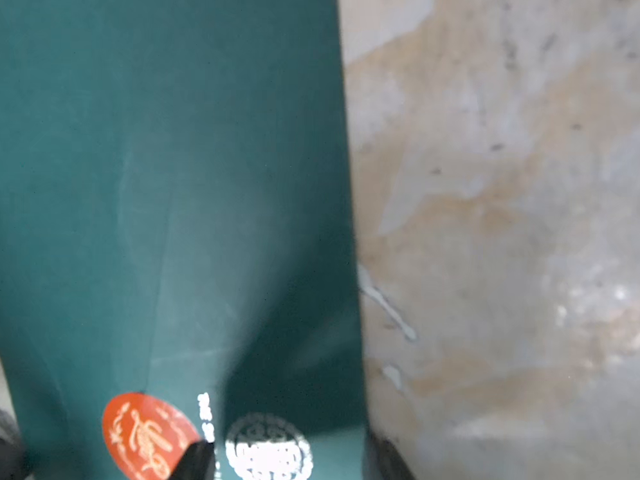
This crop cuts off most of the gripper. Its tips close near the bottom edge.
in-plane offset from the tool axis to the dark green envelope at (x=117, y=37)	32 mm to the left, 80 mm up
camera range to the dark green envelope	85 mm
